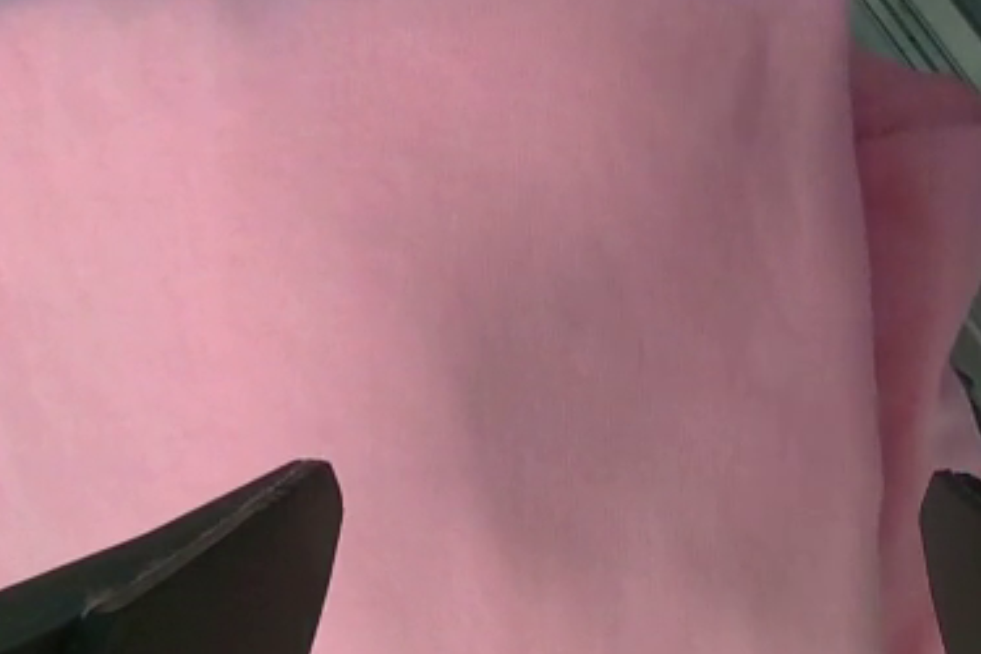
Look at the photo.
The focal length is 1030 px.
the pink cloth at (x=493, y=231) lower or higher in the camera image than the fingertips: higher
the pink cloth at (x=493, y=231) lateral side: left
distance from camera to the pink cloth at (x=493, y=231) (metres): 0.188
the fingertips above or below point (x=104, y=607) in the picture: above
